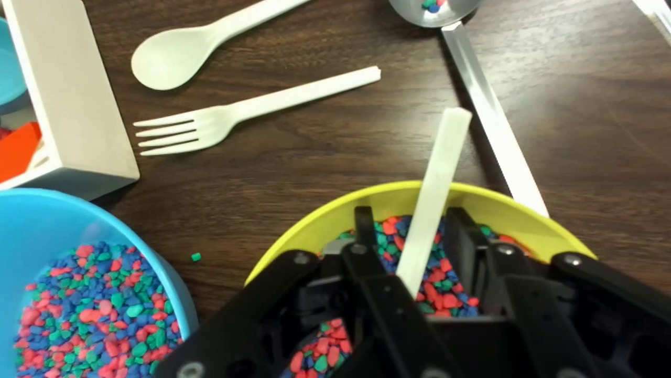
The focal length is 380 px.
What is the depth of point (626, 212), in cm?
21.2
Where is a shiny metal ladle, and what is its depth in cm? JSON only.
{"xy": [496, 123], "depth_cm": 20.5}
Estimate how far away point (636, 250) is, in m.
0.210
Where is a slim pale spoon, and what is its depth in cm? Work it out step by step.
Pixel: (434, 195)
Edge pixels: (417, 197), (445, 205)
Apparent span = sqrt((445 - 417)^2 + (205 - 197)^2) = 29 px
Real span ≈ 1.2 cm
Depth = focal length * real span / apparent span = 380 * 1.2 / 29 = 15.7 cm
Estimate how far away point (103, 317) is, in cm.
22.6
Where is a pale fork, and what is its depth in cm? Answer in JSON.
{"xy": [262, 105], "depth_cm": 23.0}
